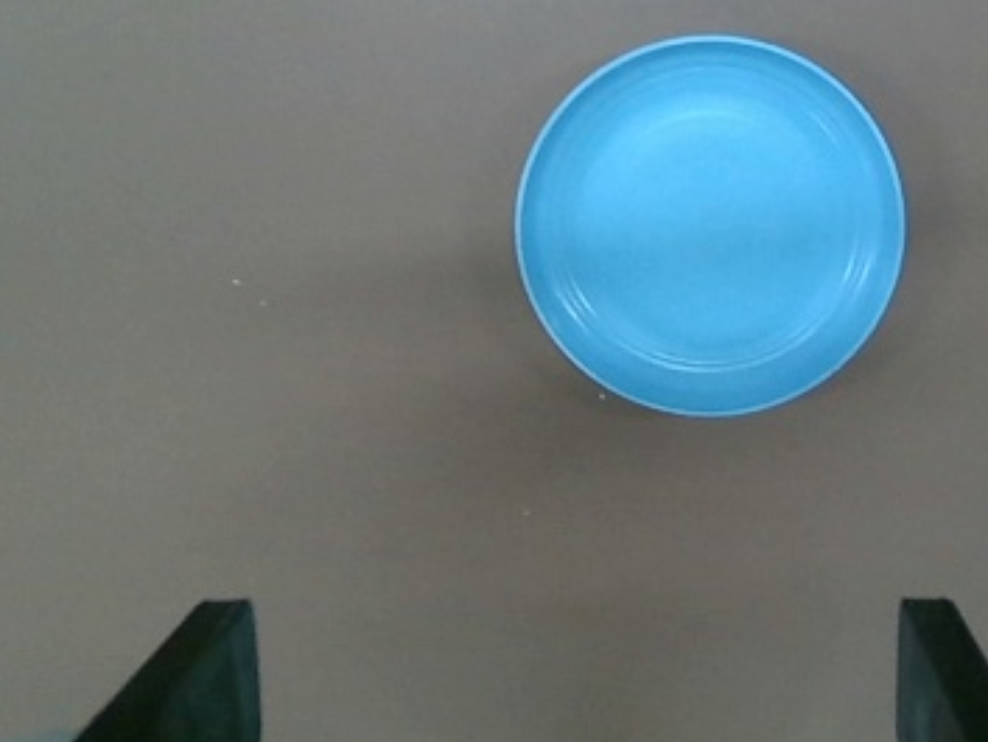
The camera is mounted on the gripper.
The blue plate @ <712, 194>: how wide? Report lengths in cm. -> approx. 19.7 centimetres
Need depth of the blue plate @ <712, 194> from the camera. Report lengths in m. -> approx. 0.569 metres
